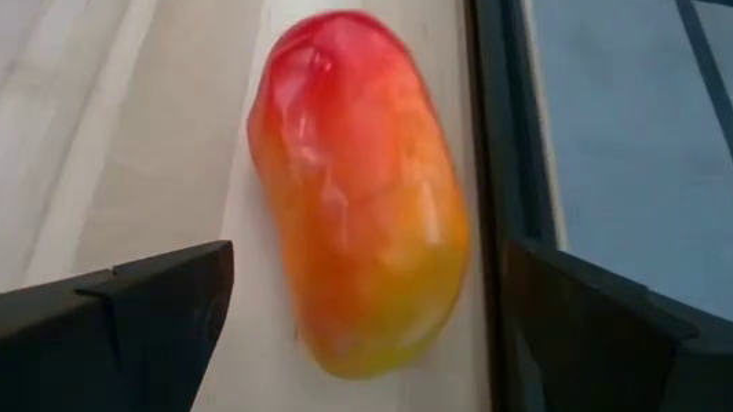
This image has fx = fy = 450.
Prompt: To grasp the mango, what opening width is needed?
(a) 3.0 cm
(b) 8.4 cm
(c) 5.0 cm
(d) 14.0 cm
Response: (c) 5.0 cm

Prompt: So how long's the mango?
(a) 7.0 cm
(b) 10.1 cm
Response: (b) 10.1 cm

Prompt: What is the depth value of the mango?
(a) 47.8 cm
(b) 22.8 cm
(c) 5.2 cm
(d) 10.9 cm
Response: (d) 10.9 cm

